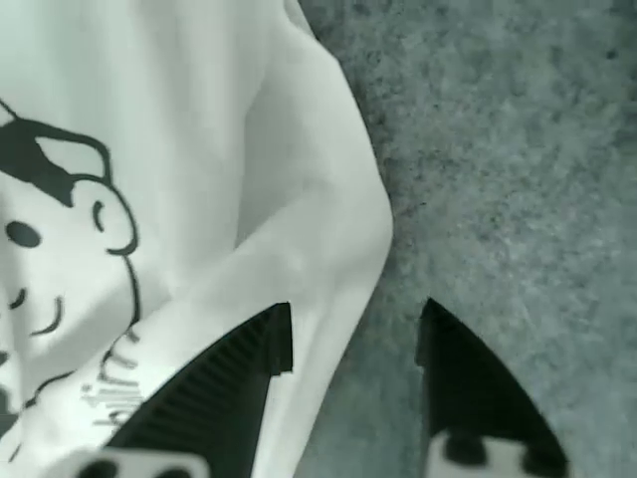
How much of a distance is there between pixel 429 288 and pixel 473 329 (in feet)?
0.072

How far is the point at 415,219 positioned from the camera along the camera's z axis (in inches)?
5.56

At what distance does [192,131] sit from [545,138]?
10.8 cm

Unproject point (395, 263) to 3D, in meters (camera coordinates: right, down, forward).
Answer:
(0.026, 0.007, 0.147)

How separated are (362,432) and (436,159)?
105mm

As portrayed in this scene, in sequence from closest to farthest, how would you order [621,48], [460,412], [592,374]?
[460,412] < [621,48] < [592,374]

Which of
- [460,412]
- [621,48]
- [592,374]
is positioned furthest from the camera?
[592,374]

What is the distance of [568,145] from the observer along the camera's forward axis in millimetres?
132

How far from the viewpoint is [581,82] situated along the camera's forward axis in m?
0.125

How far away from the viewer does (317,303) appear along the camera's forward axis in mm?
162

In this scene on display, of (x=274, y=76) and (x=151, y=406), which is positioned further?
(x=274, y=76)

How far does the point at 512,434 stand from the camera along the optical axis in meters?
0.091

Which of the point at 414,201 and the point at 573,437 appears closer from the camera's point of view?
the point at 414,201

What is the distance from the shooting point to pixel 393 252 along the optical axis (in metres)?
0.145

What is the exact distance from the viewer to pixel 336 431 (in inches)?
6.75

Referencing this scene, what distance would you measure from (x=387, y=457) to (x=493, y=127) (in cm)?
12.6

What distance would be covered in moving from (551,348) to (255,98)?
13.0cm

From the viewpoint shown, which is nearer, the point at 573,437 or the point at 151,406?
the point at 151,406

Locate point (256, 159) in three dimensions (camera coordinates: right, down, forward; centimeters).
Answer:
(-2.0, -2.7, 15.1)

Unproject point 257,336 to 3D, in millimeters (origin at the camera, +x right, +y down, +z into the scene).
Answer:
(-18, 29, 134)

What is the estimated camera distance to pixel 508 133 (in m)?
0.131

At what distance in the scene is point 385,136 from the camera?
0.133m

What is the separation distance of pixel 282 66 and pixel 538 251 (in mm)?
99
